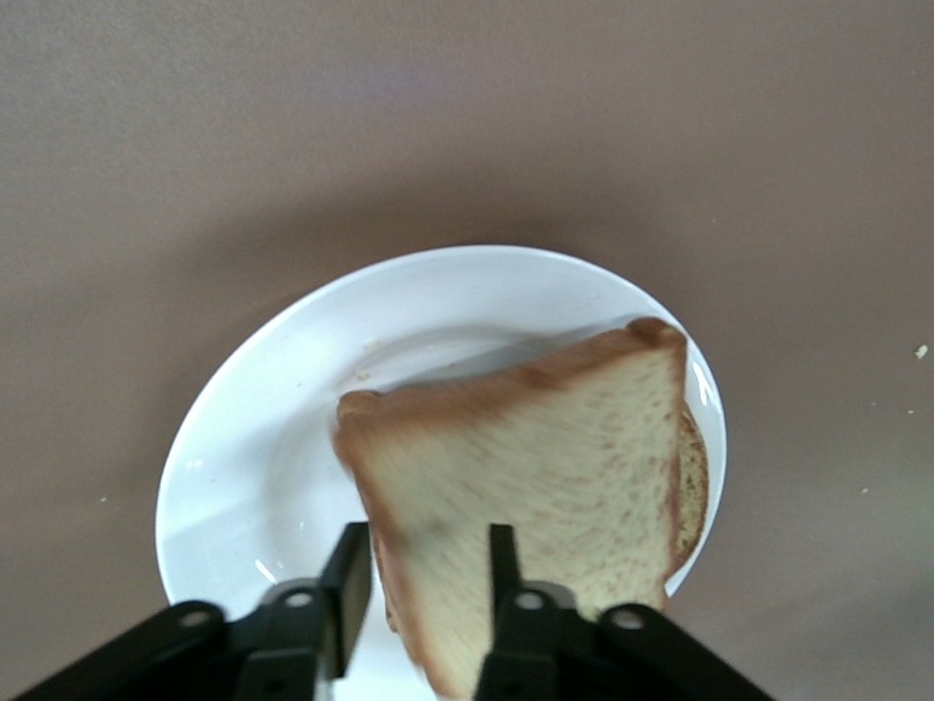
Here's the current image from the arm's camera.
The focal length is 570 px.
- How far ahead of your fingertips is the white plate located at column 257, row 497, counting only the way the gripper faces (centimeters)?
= 5.0
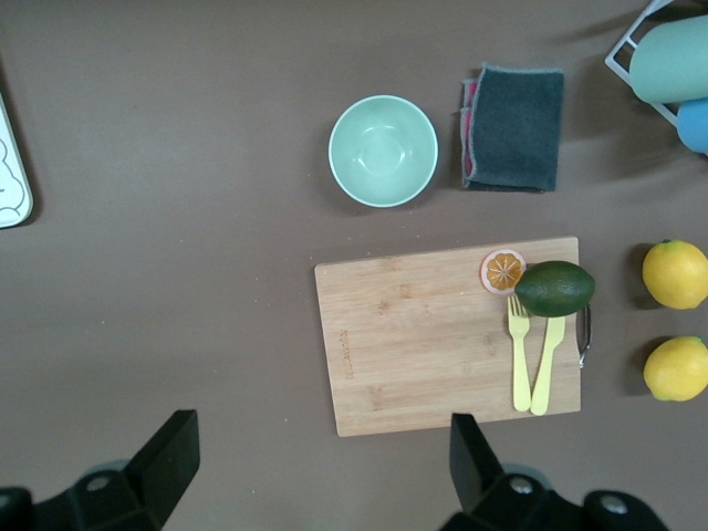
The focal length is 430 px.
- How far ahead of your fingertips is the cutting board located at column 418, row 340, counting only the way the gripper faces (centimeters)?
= 38.2
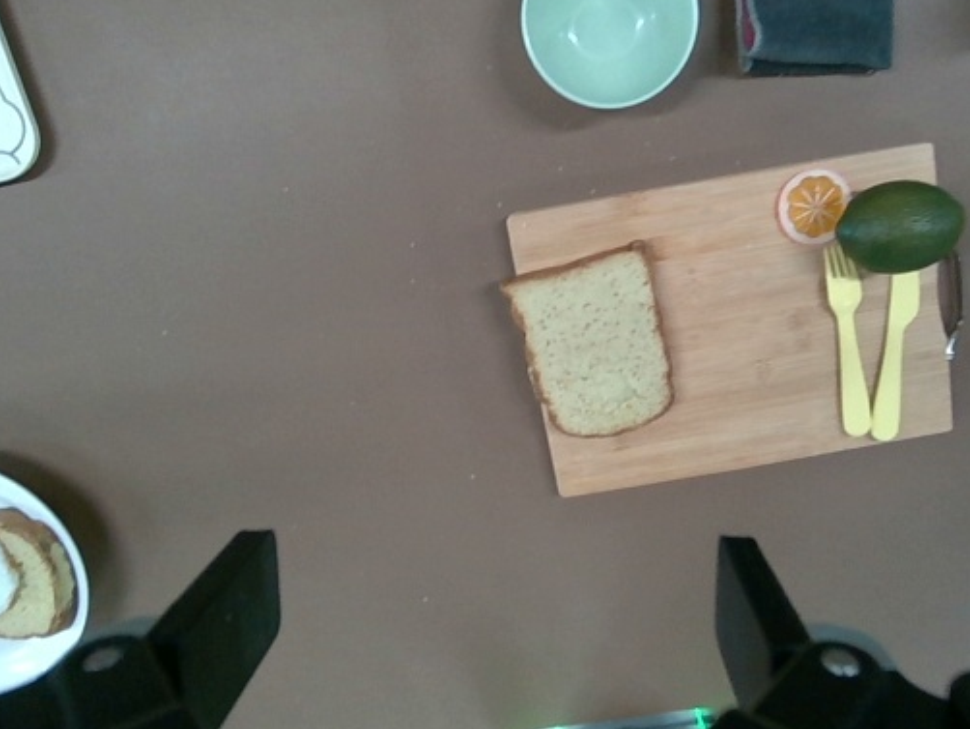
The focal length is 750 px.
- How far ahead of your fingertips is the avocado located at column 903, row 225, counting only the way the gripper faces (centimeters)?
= 36.0
